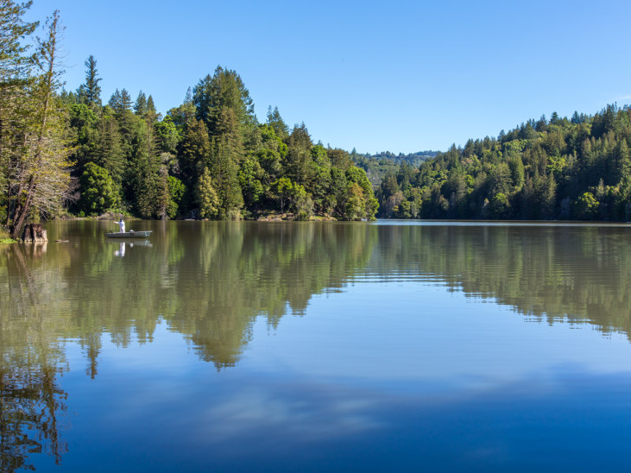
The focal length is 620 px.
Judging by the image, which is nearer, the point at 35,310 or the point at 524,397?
the point at 524,397

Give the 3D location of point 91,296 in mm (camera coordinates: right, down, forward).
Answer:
(-5188, 1392, 14228)

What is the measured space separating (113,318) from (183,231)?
4521cm

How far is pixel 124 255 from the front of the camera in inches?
1050

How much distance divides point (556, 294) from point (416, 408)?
1037 cm

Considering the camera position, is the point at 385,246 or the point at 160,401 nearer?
the point at 160,401

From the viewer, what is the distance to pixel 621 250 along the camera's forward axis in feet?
106

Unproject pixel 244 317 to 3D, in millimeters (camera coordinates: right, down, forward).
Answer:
(-1365, 1556, 11886)

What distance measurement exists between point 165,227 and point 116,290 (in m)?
55.1

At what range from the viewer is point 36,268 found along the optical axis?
812 inches

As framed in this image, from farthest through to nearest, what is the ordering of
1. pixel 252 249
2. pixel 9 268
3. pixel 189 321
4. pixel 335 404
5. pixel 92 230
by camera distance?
pixel 92 230
pixel 252 249
pixel 9 268
pixel 189 321
pixel 335 404

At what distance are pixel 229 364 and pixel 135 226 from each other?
223 feet

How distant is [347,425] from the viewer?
596cm

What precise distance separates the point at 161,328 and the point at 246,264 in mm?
12508

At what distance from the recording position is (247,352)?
29.4ft

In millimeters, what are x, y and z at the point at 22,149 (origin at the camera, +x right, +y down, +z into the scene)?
(-17401, -5141, 36419)

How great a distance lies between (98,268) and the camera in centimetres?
2099

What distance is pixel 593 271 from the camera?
21200mm

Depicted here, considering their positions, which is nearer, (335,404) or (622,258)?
(335,404)

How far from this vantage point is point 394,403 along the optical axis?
21.7ft

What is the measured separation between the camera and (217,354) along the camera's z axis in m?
8.83

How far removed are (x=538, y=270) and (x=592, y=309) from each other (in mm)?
8560

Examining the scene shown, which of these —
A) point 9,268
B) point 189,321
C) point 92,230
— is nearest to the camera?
point 189,321
